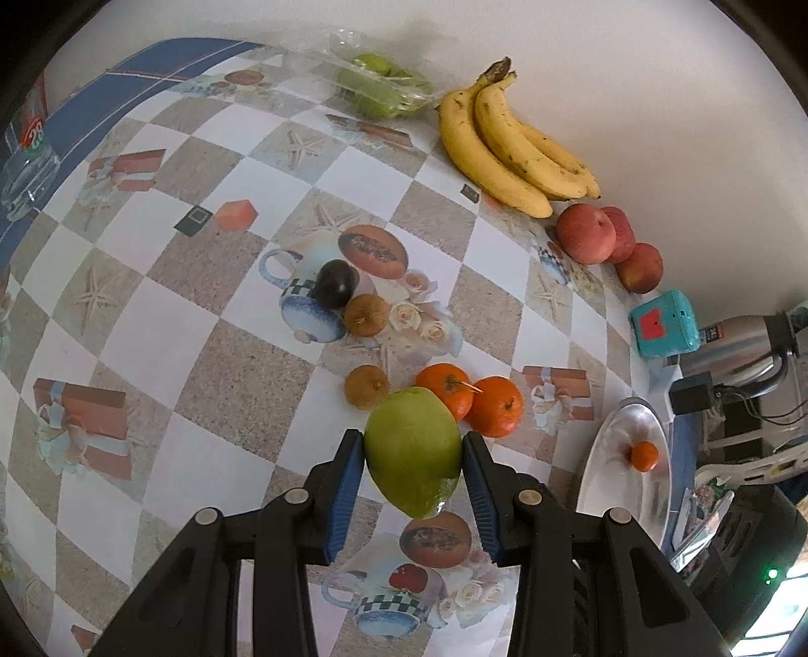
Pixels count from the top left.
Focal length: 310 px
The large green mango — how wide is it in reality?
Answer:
Edge to edge, the large green mango spans 39 millimetres.
